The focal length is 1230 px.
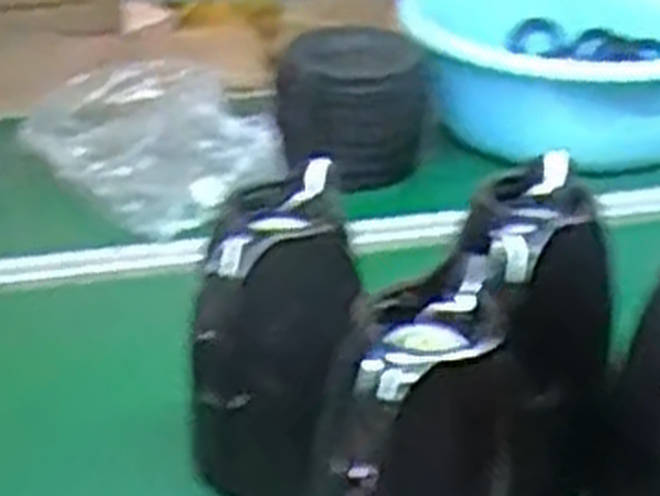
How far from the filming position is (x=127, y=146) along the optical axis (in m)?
1.232

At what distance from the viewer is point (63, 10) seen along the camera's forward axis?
1929 mm

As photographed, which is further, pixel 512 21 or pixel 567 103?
pixel 512 21

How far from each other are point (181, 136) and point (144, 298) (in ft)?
0.708

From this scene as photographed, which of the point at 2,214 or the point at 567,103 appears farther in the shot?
the point at 567,103

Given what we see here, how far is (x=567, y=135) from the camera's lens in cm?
131.6

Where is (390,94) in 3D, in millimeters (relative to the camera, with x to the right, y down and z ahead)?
(62, -157, 1261)

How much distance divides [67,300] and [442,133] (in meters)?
0.467

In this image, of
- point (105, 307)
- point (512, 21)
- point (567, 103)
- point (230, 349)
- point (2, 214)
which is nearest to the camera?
point (230, 349)

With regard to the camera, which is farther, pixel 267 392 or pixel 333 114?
pixel 333 114

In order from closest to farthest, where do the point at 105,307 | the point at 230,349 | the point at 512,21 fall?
the point at 230,349
the point at 105,307
the point at 512,21

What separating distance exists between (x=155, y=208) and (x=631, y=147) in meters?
0.507

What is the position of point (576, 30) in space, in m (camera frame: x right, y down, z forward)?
(0.290, -0.257, 1.469)

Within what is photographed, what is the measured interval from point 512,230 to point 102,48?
1415mm

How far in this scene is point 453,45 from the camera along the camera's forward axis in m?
1.256

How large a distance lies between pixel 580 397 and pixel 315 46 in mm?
518

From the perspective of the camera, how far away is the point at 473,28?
1440mm

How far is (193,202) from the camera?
3.814 feet

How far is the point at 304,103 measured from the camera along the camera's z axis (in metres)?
1.230

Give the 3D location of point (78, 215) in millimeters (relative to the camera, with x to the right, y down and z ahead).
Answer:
(-258, -33, 1247)

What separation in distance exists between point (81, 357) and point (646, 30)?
833mm

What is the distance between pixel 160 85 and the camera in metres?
1.301

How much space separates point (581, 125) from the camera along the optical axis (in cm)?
131.3
